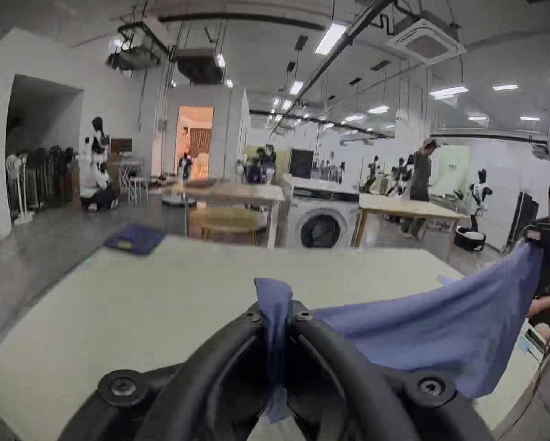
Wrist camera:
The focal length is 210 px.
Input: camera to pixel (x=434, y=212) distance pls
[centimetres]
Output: In camera coordinates, pixel (x=434, y=212) has a depth of 187.6 centimetres.
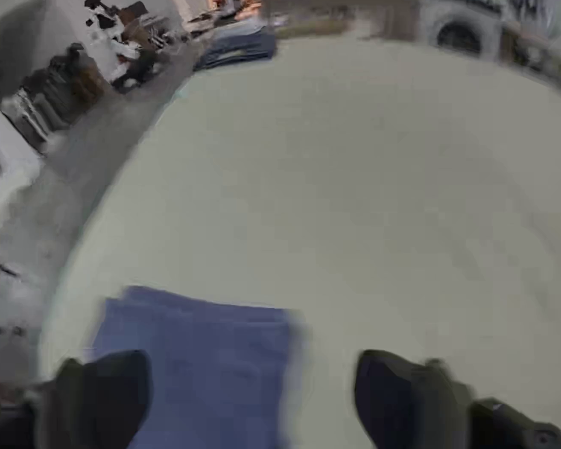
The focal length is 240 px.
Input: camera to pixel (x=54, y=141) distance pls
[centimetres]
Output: In camera coordinates, pixel (x=54, y=141) has a depth of 223.0 centimetres.
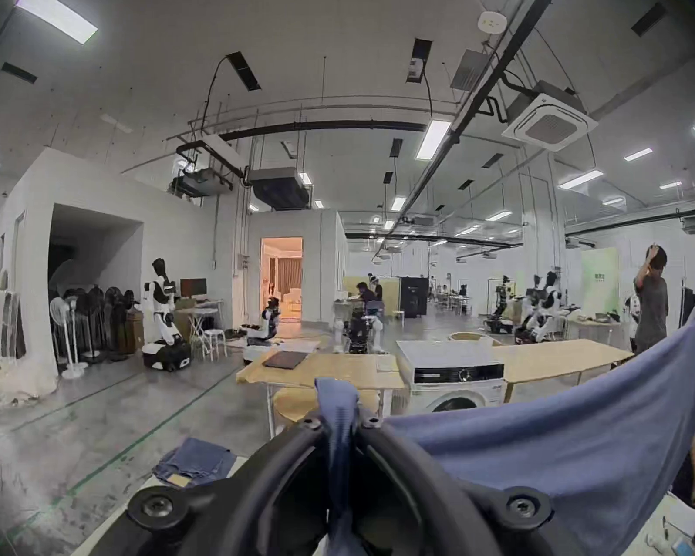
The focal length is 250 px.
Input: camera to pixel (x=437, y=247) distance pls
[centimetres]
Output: In camera coordinates, pixel (x=437, y=247) has a depth of 802.6 centimetres.
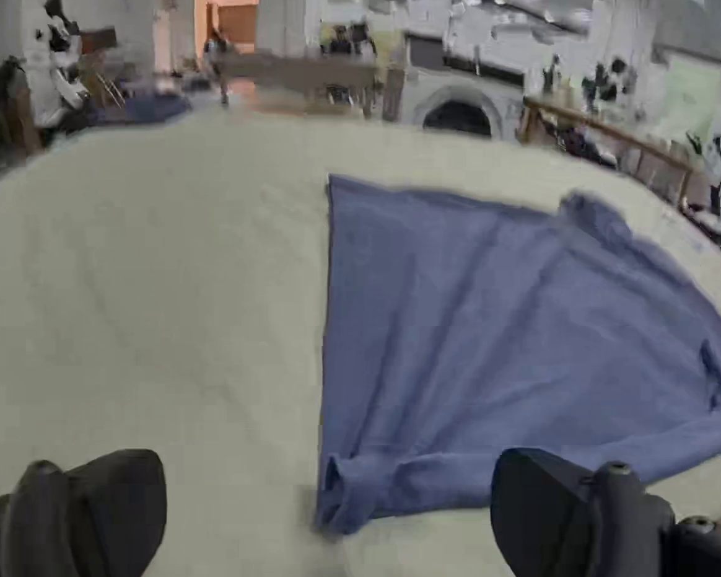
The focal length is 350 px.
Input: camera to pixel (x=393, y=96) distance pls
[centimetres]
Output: In camera coordinates, pixel (x=393, y=96) has a depth of 151.5 centimetres.
